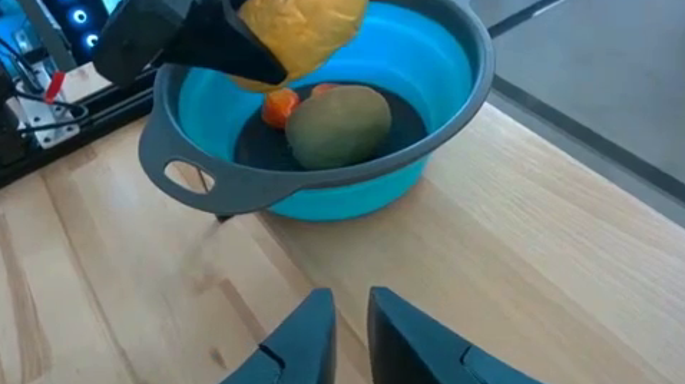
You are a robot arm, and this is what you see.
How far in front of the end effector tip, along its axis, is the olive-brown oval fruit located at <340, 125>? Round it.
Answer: 0.20 metres in the pointing direction.
